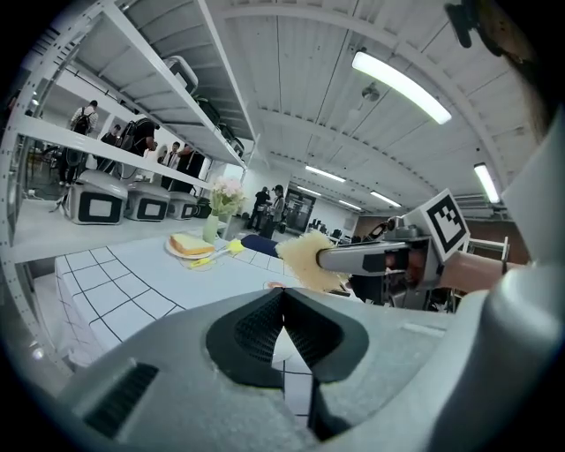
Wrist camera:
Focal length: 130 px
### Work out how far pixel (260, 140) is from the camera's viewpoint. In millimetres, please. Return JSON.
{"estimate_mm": 3338}

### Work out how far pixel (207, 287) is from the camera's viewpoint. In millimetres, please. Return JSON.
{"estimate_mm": 271}

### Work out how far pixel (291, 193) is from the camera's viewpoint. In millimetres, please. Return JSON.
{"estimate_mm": 4686}

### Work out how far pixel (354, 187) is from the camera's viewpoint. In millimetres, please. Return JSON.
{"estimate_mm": 4252}

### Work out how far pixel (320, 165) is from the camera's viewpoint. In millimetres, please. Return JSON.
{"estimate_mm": 4066}

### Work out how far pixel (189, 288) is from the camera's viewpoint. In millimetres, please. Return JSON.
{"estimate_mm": 239}

